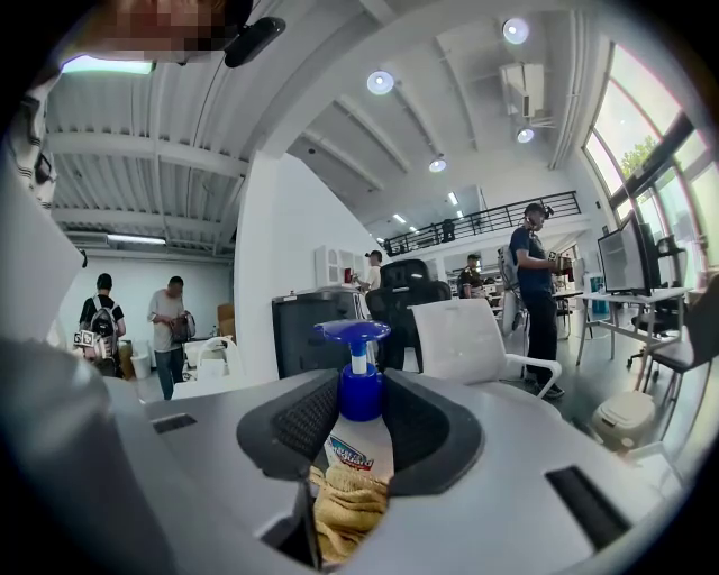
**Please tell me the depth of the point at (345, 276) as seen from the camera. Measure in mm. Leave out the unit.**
2643

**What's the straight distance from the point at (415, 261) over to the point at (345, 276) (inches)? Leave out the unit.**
71.0

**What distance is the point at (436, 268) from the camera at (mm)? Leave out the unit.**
5006

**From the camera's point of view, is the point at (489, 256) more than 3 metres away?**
Yes

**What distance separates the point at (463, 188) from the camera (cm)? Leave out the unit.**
452.2

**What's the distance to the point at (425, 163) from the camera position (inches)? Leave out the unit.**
187.4

